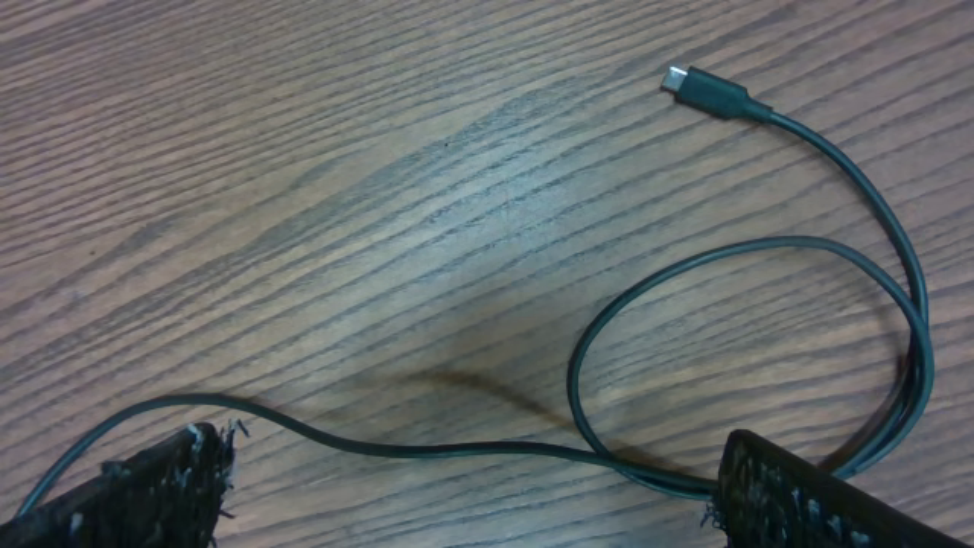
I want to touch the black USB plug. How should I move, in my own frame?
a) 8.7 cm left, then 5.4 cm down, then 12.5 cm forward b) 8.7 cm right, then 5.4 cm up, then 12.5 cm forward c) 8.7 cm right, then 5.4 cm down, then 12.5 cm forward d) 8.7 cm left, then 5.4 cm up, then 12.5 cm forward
b) 8.7 cm right, then 5.4 cm up, then 12.5 cm forward
